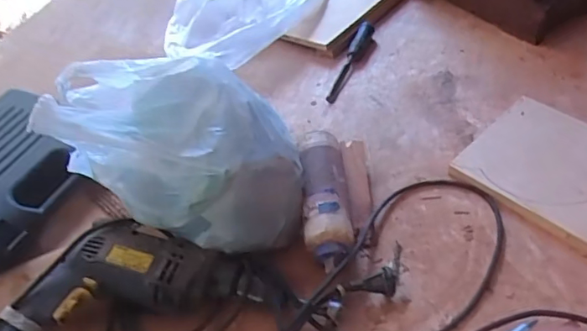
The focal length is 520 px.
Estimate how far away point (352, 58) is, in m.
0.899
